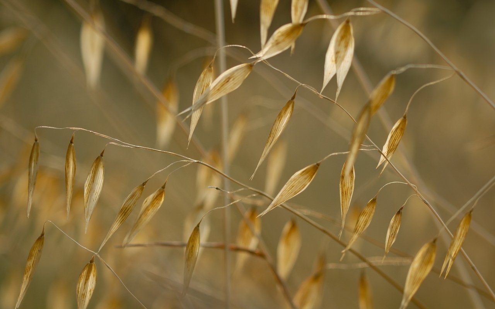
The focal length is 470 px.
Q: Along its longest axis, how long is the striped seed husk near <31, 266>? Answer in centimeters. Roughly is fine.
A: Roughly 2 centimetres at its longest.
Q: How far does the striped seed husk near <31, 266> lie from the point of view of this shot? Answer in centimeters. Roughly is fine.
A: 12 centimetres from the camera.
